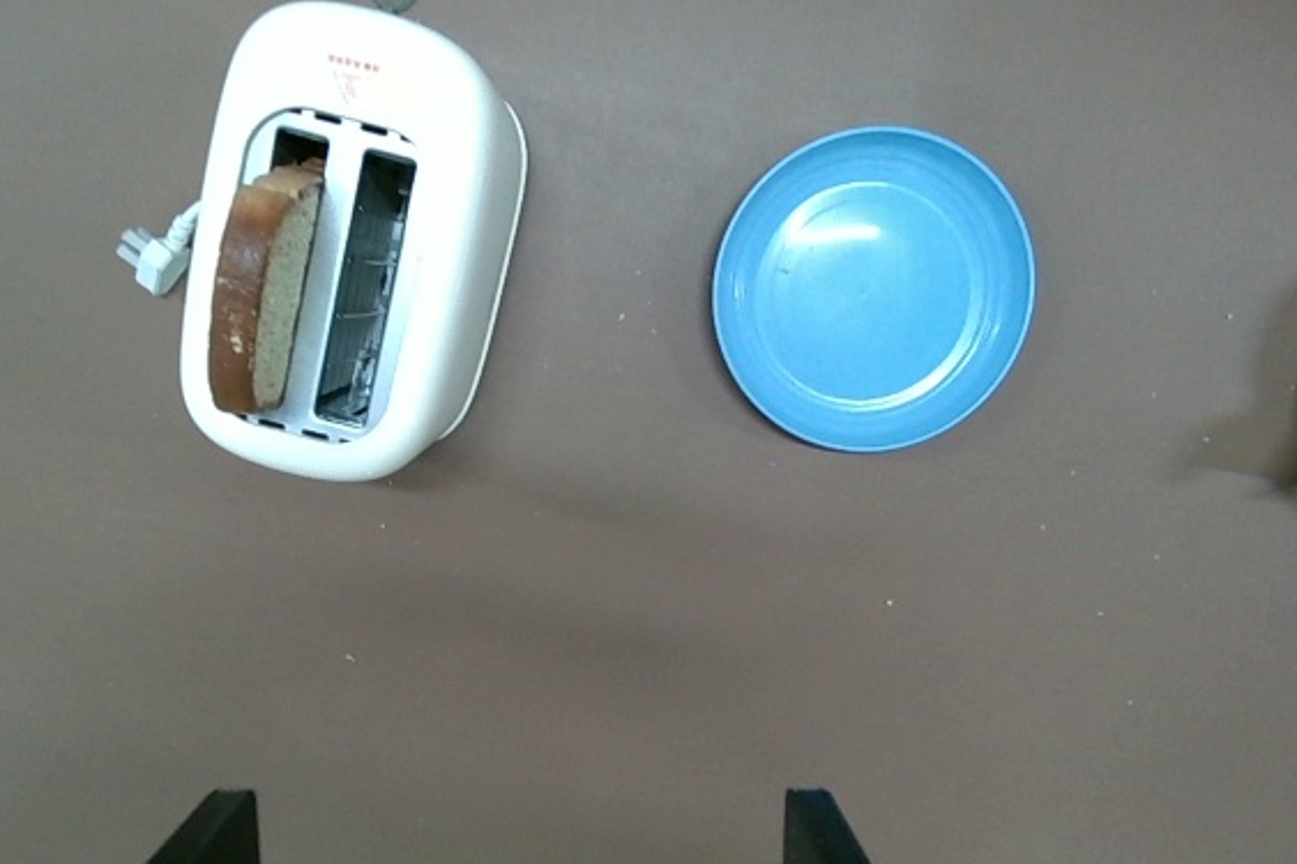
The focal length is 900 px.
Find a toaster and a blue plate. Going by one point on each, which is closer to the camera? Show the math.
Toaster: at (339, 91), depth: about 40.0 cm
Blue plate: at (874, 289), depth: about 56.7 cm
Comparison: 40.0 < 56.7
Closer: toaster
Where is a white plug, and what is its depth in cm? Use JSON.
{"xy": [162, 259], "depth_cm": 54.9}
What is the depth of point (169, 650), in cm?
63.4
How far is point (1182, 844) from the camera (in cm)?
65.5
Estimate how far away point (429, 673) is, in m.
0.634
